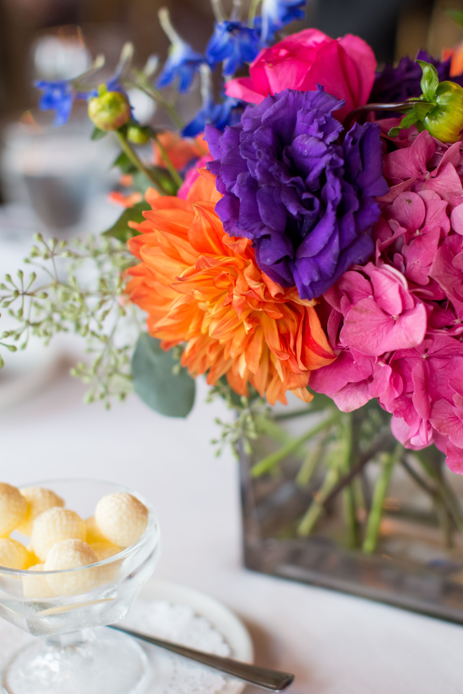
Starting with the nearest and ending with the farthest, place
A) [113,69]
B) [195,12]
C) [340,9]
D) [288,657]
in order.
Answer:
[288,657]
[113,69]
[340,9]
[195,12]

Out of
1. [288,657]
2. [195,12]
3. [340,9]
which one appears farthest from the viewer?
[195,12]

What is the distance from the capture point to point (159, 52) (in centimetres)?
297

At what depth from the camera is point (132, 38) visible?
2.98 meters

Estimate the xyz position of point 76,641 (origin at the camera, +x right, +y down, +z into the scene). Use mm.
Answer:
(-77, 148, 419)

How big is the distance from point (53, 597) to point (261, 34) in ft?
0.96

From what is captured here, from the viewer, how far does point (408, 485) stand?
48cm

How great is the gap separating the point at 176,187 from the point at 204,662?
0.25 m

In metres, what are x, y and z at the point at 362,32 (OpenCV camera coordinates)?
(0.33, -0.80, 2.03)

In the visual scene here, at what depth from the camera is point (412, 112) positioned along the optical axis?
351 millimetres

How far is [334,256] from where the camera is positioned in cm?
33

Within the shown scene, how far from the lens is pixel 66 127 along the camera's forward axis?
1.07 metres

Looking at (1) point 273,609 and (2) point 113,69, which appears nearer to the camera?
(1) point 273,609

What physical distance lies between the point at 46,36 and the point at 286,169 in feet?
3.90

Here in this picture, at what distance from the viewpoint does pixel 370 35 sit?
2031 millimetres

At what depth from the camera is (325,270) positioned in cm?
33

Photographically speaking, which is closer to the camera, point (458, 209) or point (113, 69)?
point (458, 209)

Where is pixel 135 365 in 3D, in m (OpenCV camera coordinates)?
(-0.05, 0.01, 0.46)

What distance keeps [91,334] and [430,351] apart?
0.19m

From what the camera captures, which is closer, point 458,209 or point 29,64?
point 458,209

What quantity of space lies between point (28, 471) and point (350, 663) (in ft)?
0.90

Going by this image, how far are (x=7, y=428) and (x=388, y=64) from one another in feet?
1.35

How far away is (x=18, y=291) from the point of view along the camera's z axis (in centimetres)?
40
